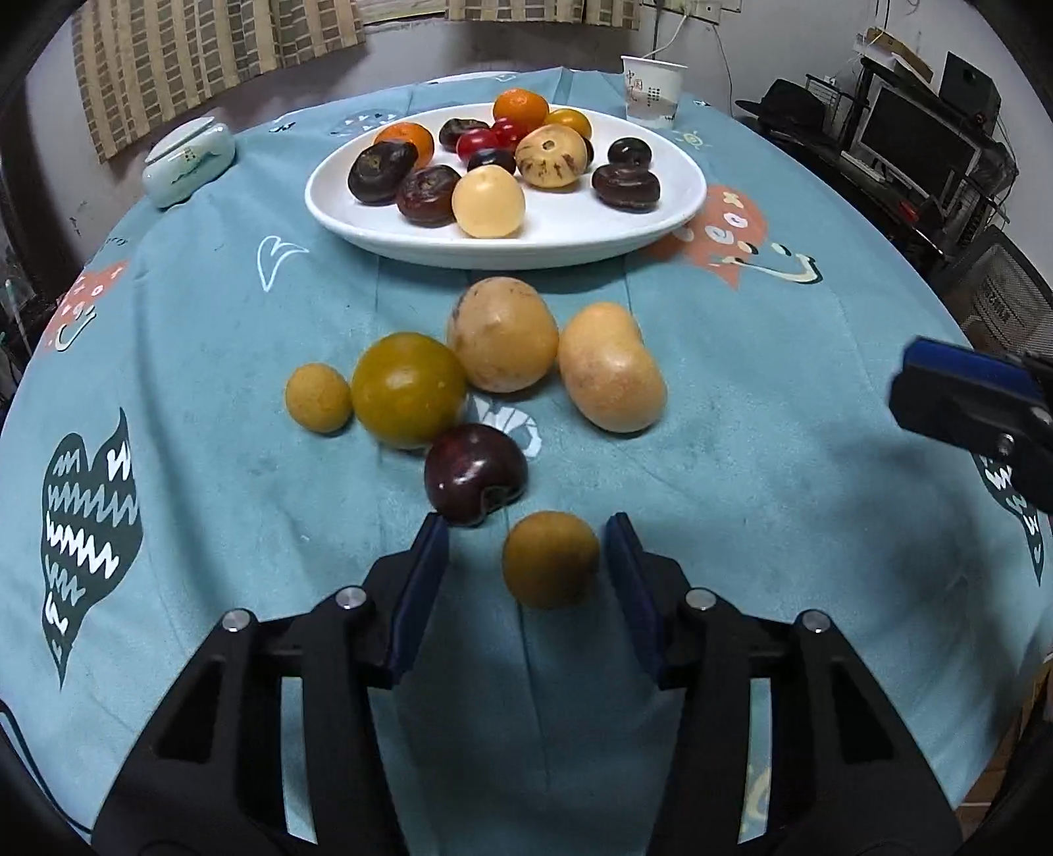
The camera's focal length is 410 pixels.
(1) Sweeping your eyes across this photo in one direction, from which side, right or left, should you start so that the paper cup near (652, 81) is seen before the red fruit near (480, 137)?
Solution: right
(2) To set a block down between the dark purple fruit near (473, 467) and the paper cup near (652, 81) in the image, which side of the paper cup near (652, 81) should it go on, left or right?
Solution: left
